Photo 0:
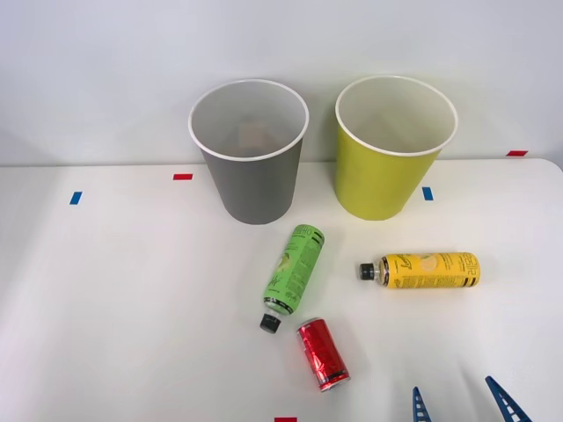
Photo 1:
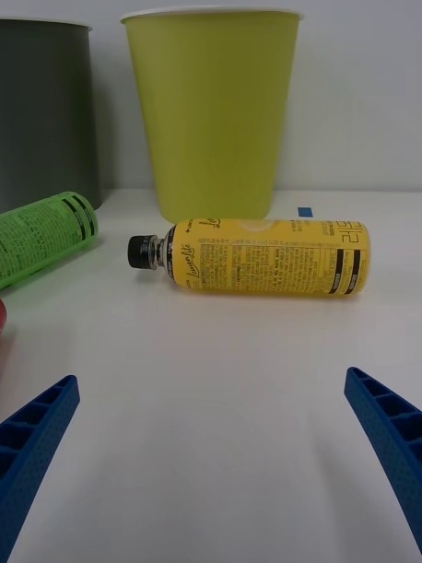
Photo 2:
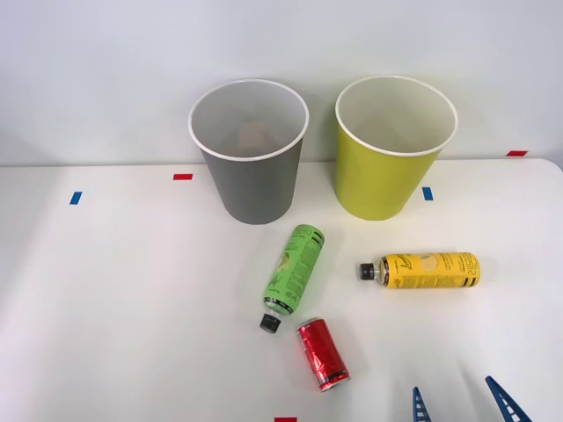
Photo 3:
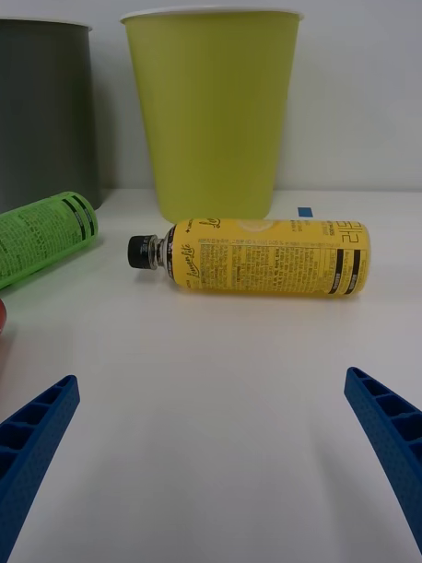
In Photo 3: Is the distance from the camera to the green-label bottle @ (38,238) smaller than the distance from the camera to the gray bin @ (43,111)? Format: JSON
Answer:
{"value": true}
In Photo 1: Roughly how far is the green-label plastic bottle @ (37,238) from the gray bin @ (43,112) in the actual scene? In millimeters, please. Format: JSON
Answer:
{"value_mm": 180}
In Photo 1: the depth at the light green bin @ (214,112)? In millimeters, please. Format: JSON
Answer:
{"value_mm": 381}
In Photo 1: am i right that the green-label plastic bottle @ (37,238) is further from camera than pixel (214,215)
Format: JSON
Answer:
{"value": false}
